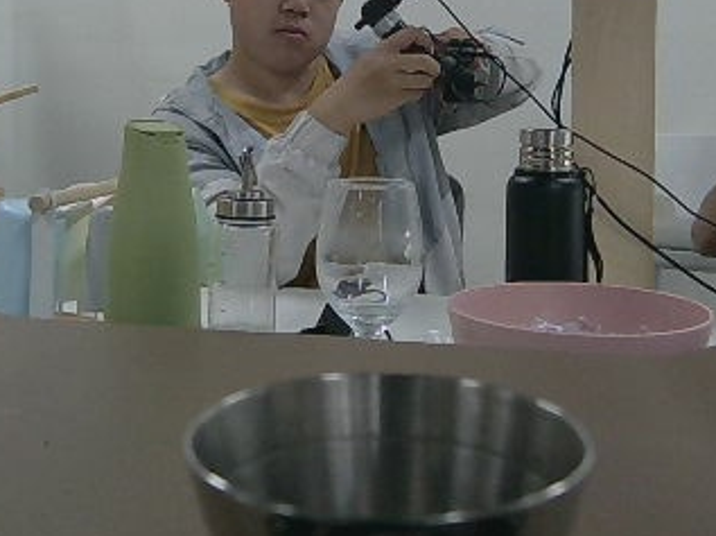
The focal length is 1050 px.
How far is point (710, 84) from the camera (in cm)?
244.0
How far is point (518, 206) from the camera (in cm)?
94.0
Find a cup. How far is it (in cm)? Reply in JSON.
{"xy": [391, 489], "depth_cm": 23.2}
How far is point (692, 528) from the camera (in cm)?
37.8
